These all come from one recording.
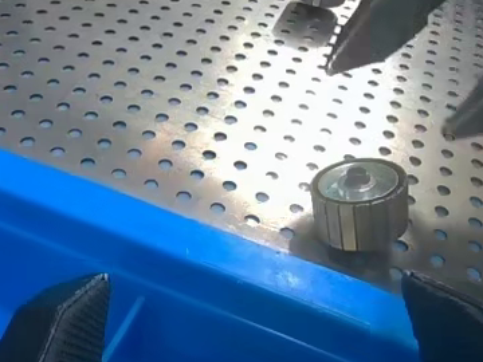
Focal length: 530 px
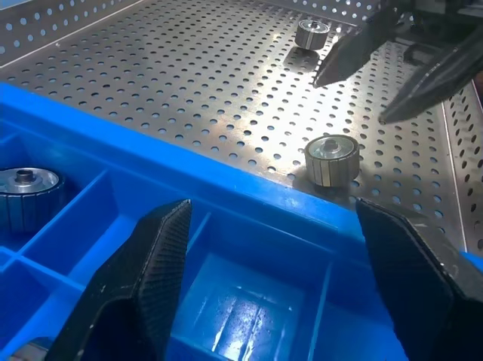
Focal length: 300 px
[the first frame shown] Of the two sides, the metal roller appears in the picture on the right.
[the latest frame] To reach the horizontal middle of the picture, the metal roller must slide left.
